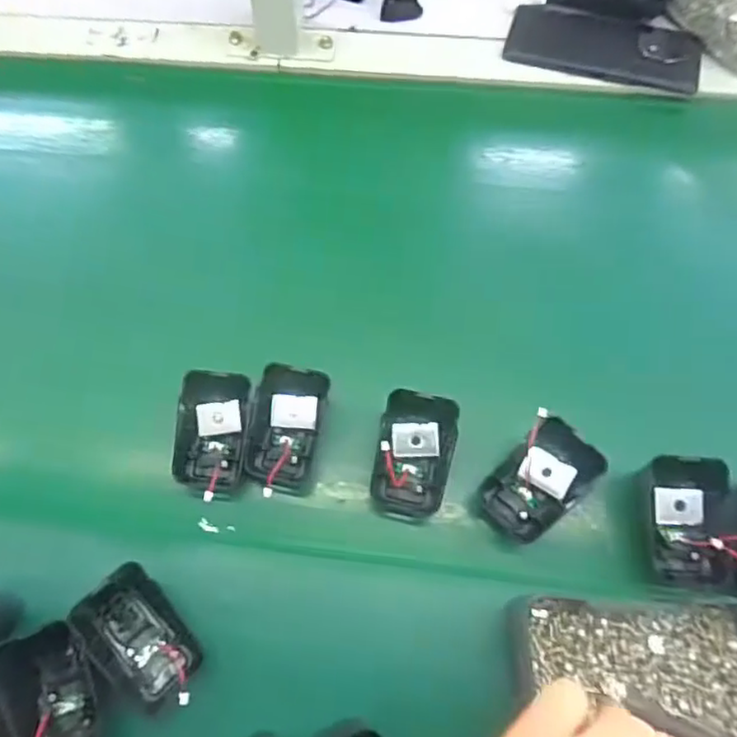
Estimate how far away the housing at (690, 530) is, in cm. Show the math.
Endpoints: (685, 457), (692, 587)
Real size ≈ 7.5 cm
Size in pixels = √((692 − 685)² + (587 − 457)²) = 130 px
Focal length ≈ 630 px
Distance from the camera = focal length × real size ÷ size in pixels = 630 × 7.5 ÷ 130 = 36.3 cm
